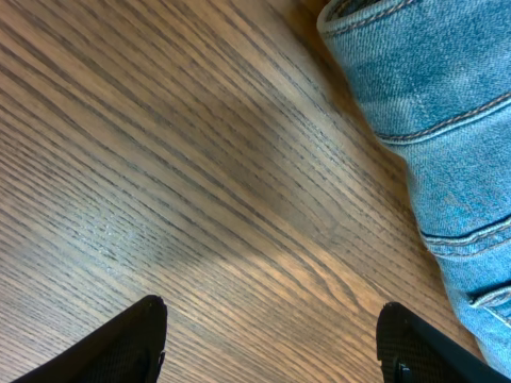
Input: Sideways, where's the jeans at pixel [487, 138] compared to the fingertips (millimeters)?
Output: right 60 millimeters
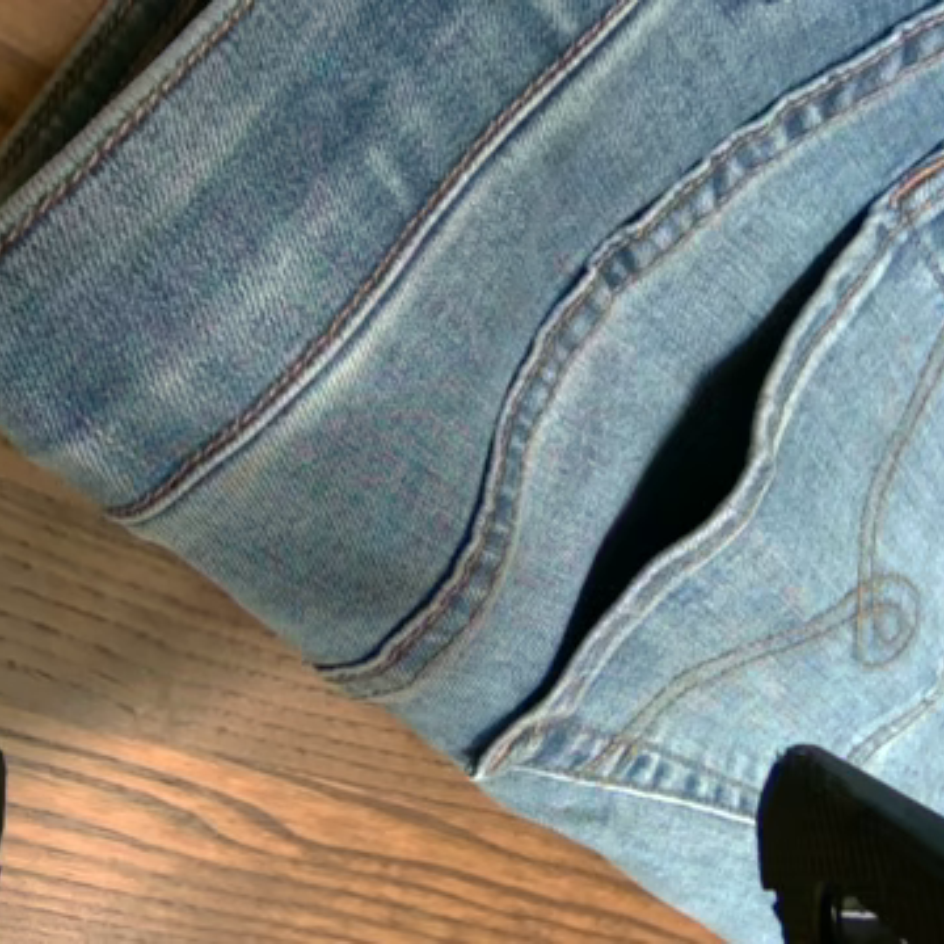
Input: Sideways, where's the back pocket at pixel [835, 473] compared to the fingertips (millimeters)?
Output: right 94 millimeters
